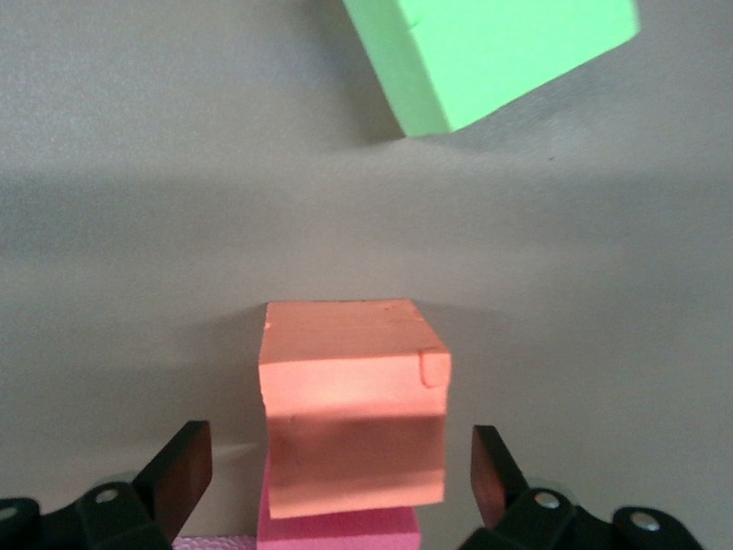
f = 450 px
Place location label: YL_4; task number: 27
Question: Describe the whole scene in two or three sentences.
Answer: A robot gripper's two dark fingers reach in from the bottom corners over a plain grey surface. Between them, an orange block sits above a pink one, with a bit of textured pink material at the bottom edge. A green block is partly visible at the top of the view.

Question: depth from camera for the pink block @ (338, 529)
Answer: Around 160 mm

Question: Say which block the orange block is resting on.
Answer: The orange block is resting on the pink block.

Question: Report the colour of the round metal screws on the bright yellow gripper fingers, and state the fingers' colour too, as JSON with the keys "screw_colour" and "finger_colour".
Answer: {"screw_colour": "silver", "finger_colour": "black, not bright yellow"}

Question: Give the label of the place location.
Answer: YL_4

